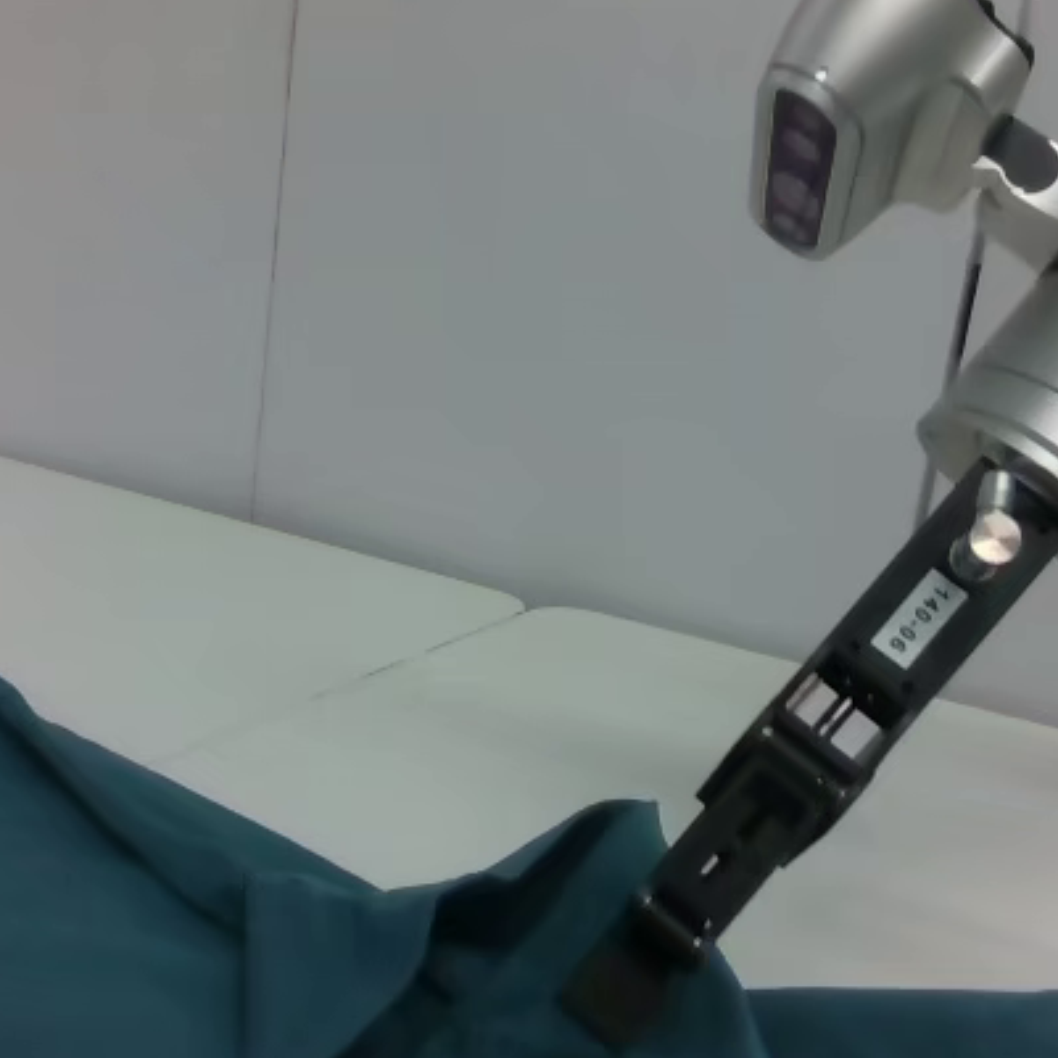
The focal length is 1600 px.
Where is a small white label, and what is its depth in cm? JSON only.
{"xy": [935, 597], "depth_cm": 38.5}
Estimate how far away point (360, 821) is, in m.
0.552
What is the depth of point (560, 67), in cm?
82.8
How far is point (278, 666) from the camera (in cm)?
70.8
